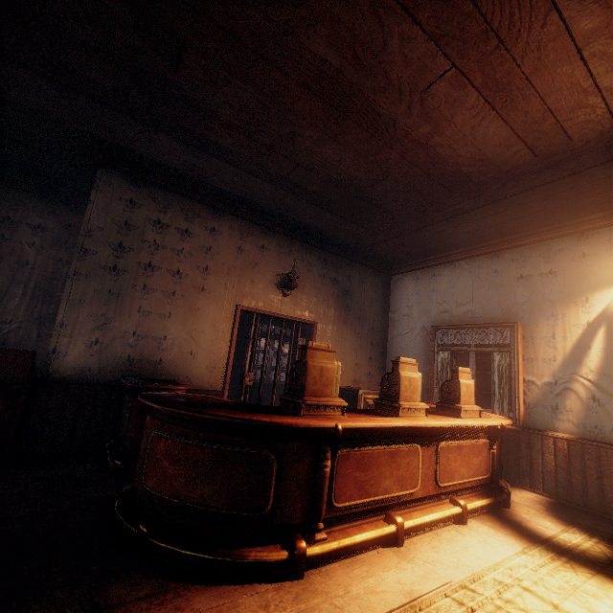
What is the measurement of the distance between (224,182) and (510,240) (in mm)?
4840

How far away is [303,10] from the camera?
2275 millimetres

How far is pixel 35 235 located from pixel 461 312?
7.69 m

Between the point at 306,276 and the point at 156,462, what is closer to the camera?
the point at 156,462

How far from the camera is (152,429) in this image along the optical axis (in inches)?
97.2

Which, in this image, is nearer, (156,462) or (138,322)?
(156,462)

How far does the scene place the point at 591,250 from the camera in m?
4.38

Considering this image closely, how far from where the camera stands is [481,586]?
2119mm

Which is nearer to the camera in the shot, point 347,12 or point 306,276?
point 347,12

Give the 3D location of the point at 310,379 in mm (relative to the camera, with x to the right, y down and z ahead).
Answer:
(36, 609, 2549)

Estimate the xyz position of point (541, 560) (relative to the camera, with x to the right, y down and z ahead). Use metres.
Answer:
(1.94, 2.10, 2.54)

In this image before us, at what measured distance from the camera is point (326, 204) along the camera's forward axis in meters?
4.91

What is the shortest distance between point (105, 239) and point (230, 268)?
5.76 ft

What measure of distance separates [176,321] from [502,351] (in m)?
5.22

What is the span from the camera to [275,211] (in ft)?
17.4

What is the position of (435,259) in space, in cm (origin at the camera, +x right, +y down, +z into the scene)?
(270, -99, 641)

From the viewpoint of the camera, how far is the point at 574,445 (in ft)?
13.4

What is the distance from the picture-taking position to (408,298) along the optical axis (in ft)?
22.5

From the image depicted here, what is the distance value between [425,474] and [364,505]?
837 mm

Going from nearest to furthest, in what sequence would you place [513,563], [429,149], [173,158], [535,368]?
[513,563]
[429,149]
[173,158]
[535,368]

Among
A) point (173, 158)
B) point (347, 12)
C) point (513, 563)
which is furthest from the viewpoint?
point (173, 158)

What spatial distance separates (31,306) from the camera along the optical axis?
16.8 ft

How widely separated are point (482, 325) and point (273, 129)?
4.54 metres
